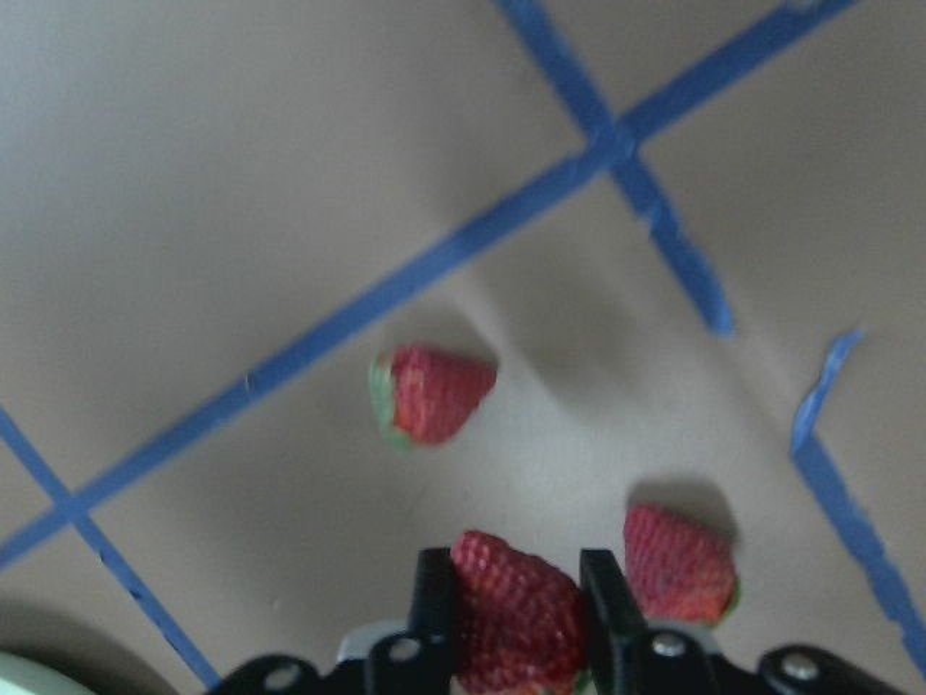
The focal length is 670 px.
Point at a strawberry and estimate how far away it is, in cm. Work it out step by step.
Position in the image: (514, 614)
Opposite edges: (462, 612), (583, 612)
Apparent span = 583 - 462 = 121 px
Actual span ≈ 2.6 cm
Depth = focal length · actual span / apparent span = 670 · 2.6 / 121 = 14.4 cm
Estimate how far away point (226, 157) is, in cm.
20.2
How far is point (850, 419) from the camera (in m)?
0.189
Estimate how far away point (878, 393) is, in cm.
18.6
